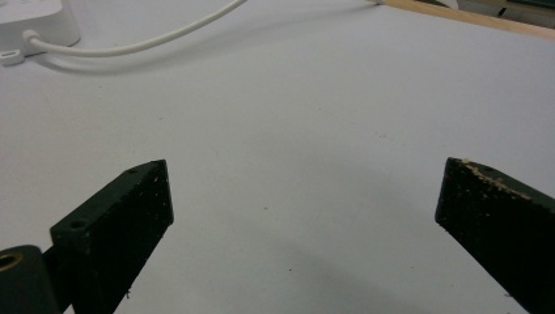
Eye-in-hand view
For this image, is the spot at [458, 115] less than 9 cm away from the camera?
no
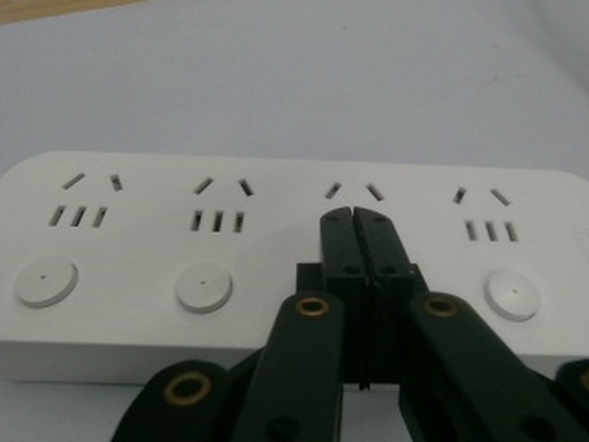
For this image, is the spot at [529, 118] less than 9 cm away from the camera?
no
